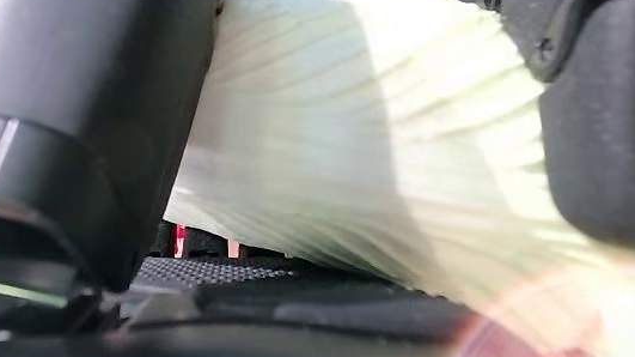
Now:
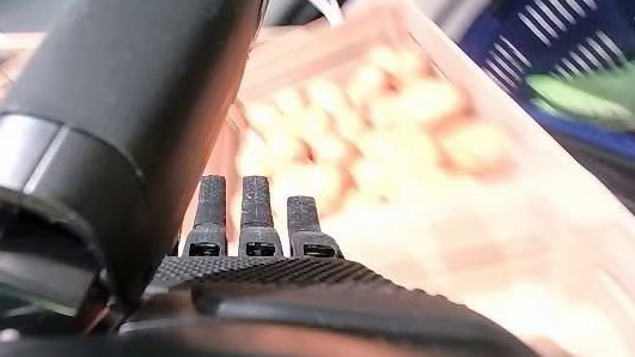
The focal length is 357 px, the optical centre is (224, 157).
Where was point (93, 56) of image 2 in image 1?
moved
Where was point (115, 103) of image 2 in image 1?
moved
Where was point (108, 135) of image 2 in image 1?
moved
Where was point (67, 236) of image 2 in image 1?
on the gripper
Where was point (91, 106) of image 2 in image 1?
moved
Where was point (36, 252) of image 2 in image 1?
on the gripper
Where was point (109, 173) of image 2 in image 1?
on the gripper
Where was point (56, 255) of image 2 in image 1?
on the gripper
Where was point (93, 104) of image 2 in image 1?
moved
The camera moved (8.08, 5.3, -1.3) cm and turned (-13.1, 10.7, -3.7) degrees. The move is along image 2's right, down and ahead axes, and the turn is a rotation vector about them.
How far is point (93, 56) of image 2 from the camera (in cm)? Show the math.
Match in image 1: it moved, so can't triangulate
Depth: about 5.8 cm
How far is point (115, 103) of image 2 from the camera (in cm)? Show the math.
Match in image 1: it moved, so can't triangulate
Depth: about 5.6 cm
